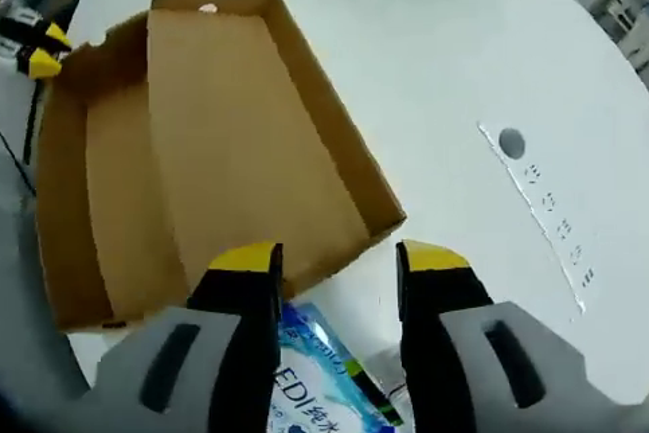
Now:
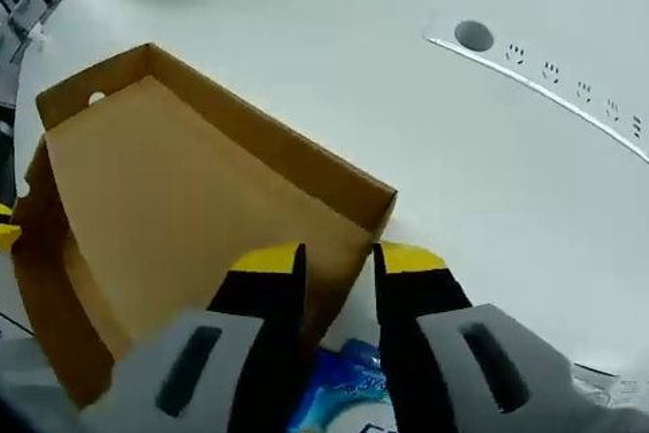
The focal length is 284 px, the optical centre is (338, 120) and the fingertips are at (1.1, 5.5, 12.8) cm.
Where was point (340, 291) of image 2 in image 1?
[333, 267]
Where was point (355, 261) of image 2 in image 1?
[352, 251]
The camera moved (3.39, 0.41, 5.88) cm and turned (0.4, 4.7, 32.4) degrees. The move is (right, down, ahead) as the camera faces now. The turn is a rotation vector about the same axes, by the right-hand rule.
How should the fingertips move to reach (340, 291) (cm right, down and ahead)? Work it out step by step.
Same point in image 1: (333, 267)
Lens distortion: too large to triangulate
Depth by eye: about 13.7 cm
Right of the camera: about 0.1 cm
Down from the camera: about 9.5 cm
From the fingertips = (right, down, depth) - fingertips = (0.1, 9.5, 13.7) - (1.1, 5.5, 12.8) = (-1.0, 4.0, 0.9) cm
If I closed now, would that point be between the fingertips? no
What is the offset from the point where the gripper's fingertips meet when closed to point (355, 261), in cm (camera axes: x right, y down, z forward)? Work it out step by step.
Same point in image 1: (352, 251)
Lens distortion: too large to triangulate
Depth by eye: about 15.2 cm
Right of the camera: about 1.0 cm
Down from the camera: about 8.3 cm
From the fingertips = (right, down, depth) - fingertips = (1.0, 8.3, 15.2) - (1.1, 5.5, 12.8) = (-0.1, 2.8, 2.4) cm
If I closed now, would that point be between the fingertips? no
